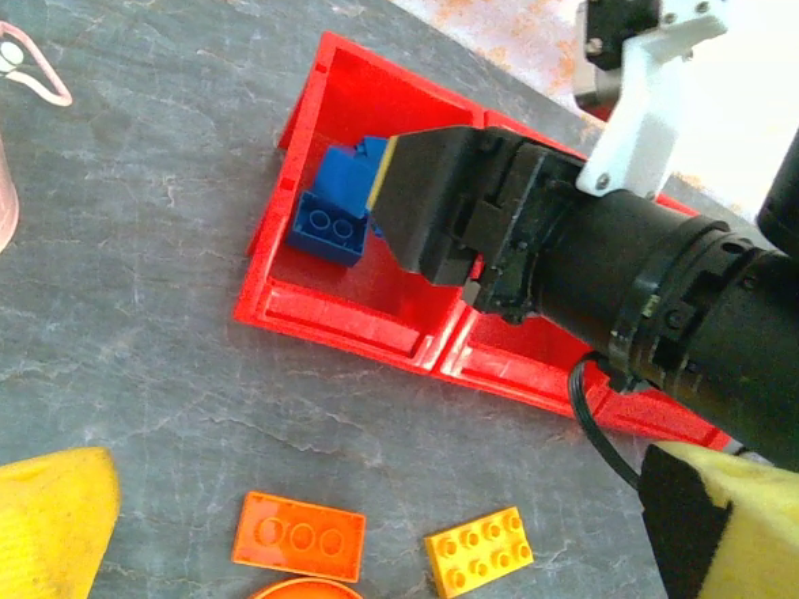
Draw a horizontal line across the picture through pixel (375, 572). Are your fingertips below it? no
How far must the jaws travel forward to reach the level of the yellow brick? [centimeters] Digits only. 14
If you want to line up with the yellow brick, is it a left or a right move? right
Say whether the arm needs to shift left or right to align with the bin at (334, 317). left
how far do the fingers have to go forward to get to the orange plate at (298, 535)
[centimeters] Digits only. 11
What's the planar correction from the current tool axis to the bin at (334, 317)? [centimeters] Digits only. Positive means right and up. (-2, -8)
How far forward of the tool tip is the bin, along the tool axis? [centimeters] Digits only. 18
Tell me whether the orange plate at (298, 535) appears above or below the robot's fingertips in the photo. below
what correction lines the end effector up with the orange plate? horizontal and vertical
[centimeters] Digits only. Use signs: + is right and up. (-4, -16)
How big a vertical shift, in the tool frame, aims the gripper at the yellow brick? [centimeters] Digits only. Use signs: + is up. -20
